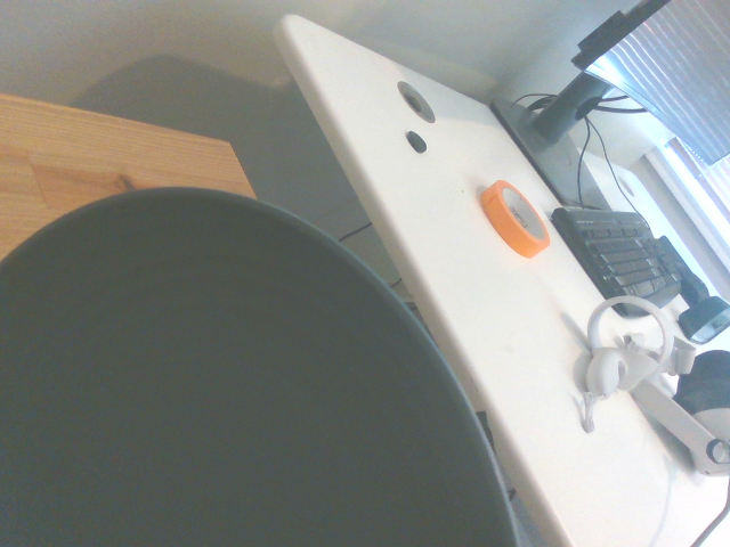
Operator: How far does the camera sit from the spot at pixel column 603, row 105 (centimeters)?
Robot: 141.8 centimeters
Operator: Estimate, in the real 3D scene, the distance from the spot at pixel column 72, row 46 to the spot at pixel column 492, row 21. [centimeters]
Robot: 64.1 centimeters
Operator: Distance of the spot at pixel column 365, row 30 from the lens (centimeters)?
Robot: 96.9 centimeters
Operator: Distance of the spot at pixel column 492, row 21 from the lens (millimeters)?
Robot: 1103 millimeters
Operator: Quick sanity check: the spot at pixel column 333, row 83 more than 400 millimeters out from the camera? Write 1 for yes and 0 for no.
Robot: 1
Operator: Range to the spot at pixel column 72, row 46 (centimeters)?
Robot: 77.3 centimeters
